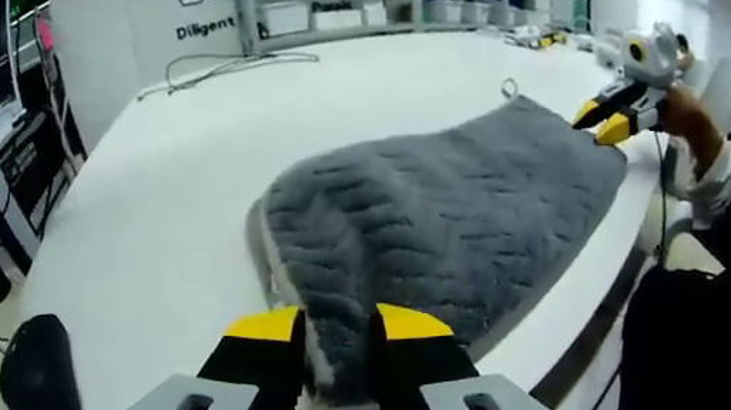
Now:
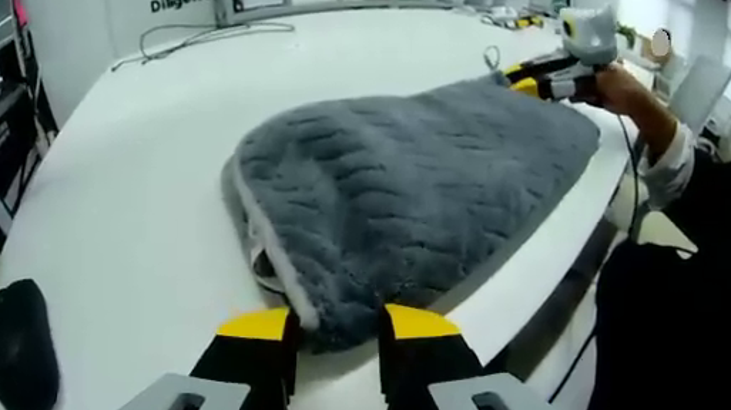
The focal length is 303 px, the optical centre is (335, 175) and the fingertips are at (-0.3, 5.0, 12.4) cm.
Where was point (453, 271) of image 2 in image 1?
[477, 326]
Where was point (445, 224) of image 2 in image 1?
[470, 278]
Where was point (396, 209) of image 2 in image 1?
[421, 267]
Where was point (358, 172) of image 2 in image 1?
[383, 227]
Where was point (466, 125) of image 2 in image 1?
[494, 166]
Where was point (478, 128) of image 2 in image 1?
[505, 168]
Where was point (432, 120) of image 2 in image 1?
[459, 161]
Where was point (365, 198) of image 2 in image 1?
[390, 255]
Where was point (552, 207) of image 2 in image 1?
[578, 249]
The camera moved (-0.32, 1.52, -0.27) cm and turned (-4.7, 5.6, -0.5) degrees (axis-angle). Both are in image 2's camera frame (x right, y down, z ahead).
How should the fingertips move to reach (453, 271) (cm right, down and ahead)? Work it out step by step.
Same point in image 1: (477, 326)
Lens distortion: too large to triangulate
Depth by eye ≈ 13.1 cm
Right of the camera ≈ 5.6 cm
Down from the camera ≈ 4.5 cm
Offset = (right, down, depth) - fingertips = (5.6, 4.5, 13.1) - (-0.3, 5.0, 12.4) = (5.9, -0.5, 0.7) cm
Is that point where the fingertips would close? no
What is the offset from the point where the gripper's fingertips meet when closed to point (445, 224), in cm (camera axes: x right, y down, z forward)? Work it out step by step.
Same point in image 1: (470, 278)
Lens distortion: too large to triangulate
Depth by eye ≈ 14.0 cm
Right of the camera ≈ 5.3 cm
Down from the camera ≈ 2.4 cm
Offset = (right, down, depth) - fingertips = (5.3, 2.4, 14.0) - (-0.3, 5.0, 12.4) = (5.6, -2.6, 1.6) cm
Is that point where the fingertips would close? no
